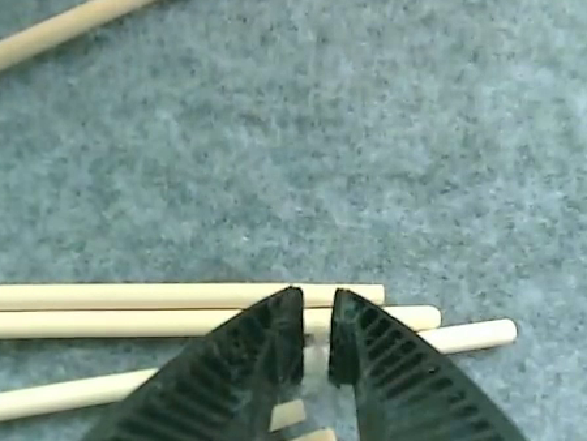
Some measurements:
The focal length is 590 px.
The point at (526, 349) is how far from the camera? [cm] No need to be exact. 14 centimeters
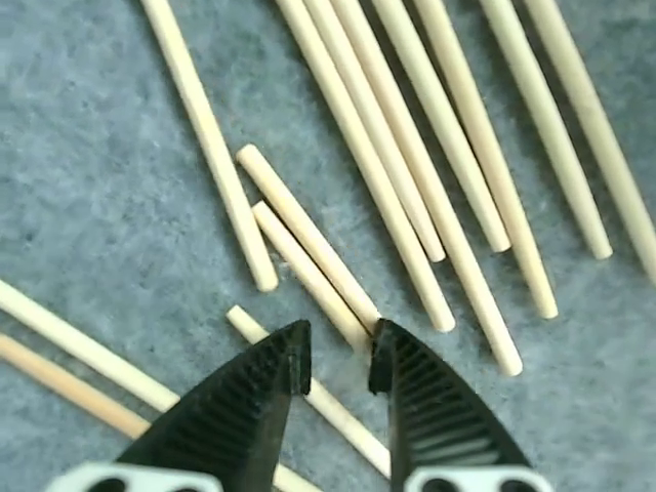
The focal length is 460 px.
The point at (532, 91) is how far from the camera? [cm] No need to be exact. 11 centimeters
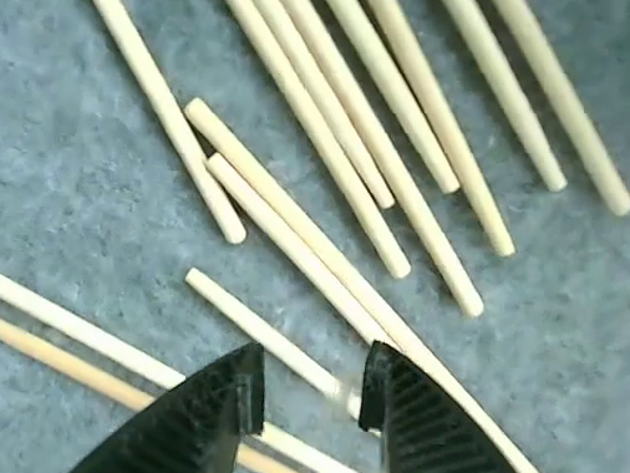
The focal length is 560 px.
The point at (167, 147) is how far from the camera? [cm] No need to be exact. 14 centimeters
